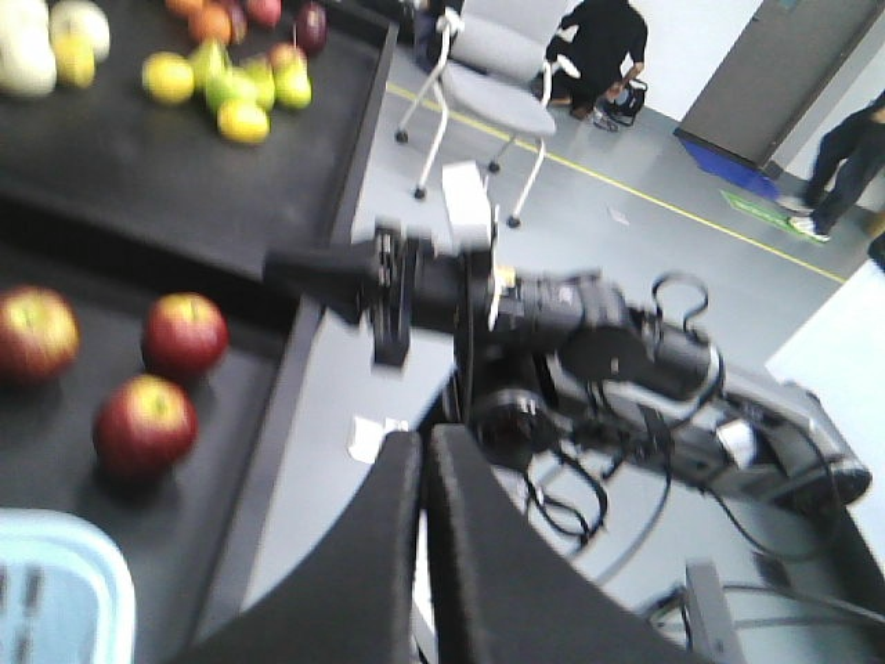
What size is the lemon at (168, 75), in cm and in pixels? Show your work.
Actual span ~ 8.2 cm
Endpoints: (168, 53), (168, 104)
Span in the image = 104 - 53 = 51 px
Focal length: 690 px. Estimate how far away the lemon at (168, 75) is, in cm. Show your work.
Distance = focal length * actual span / span in the image = 690 * 8.2 / 51 = 110.9 cm
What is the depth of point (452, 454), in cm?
10.5
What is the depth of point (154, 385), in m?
0.56
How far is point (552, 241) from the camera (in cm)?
314.4
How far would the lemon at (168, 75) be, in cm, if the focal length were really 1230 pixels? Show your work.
Distance = focal length * actual span / span in the image = 1230 * 8.2 / 51 = 197.8 cm
